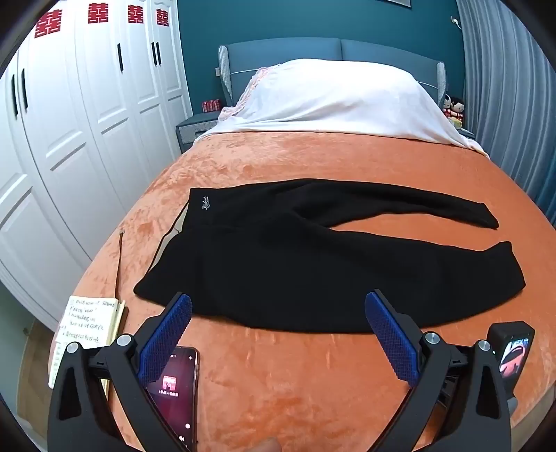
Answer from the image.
Is point (375, 65) or point (366, 279) the nearer one? Reply in plain English.

I'd say point (366, 279).

how far away is point (393, 270) from point (375, 65)
I need it in mm. Reply in plain English.

approx 1192 millimeters

is point (367, 241) closer than 180 millimeters to the camera
Answer yes or no.

No.

From where this photo was taken, how far away is point (389, 247) (mm)? Reply in plain English.

Roughly 355 millimeters.

Which of point (393, 270) and point (102, 164) is at the greater distance from the camera? Reply in plain English.

Point (102, 164), by depth.

Work out how far point (350, 349) is from the camera's viewpoint. I need it in mm. Reply in plain English.

Maybe 240 millimeters.

